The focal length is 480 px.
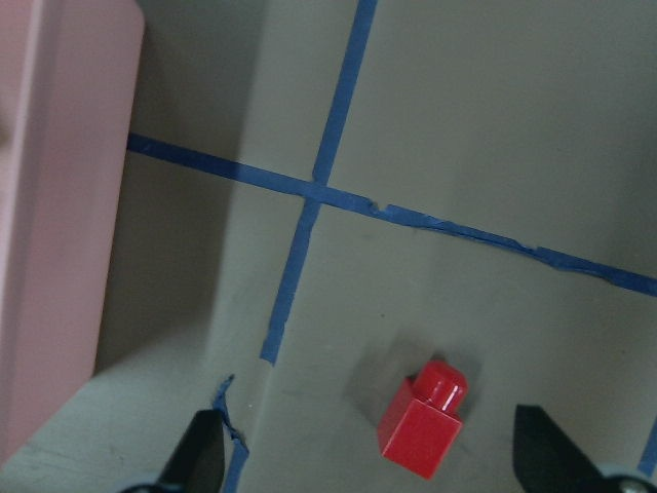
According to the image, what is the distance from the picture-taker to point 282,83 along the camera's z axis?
0.266 metres

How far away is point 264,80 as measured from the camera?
0.871 feet

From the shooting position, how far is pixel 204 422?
135mm

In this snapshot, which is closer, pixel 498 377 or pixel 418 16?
pixel 418 16

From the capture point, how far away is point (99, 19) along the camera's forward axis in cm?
20.4

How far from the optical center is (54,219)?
199 millimetres

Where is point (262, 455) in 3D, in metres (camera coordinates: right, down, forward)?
(-0.042, 0.127, 0.290)

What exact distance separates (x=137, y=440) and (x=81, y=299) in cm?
10.2

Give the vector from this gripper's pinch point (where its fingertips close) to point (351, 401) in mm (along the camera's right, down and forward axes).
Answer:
(1, 35, 125)

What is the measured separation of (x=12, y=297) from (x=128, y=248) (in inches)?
3.93

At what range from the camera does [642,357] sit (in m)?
0.278

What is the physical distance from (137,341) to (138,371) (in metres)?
0.018

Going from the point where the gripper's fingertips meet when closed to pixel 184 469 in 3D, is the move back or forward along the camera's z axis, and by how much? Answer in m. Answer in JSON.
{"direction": "back", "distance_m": 0.048}

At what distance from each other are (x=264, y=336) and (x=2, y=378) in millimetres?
132

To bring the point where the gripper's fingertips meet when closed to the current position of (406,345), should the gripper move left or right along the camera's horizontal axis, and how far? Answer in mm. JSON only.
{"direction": "right", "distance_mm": 33}

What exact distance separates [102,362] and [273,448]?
115 millimetres

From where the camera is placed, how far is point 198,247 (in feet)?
0.907

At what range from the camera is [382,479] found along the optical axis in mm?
291

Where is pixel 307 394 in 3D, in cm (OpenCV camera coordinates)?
(-1.4, 8.9, 28.5)

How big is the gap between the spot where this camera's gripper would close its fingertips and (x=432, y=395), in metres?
0.108

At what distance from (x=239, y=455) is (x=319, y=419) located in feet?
0.177

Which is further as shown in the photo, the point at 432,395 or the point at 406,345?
the point at 406,345

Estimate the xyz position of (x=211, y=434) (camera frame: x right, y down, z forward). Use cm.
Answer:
(-3.3, 5.2, 13.2)

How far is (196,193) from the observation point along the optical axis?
0.896ft
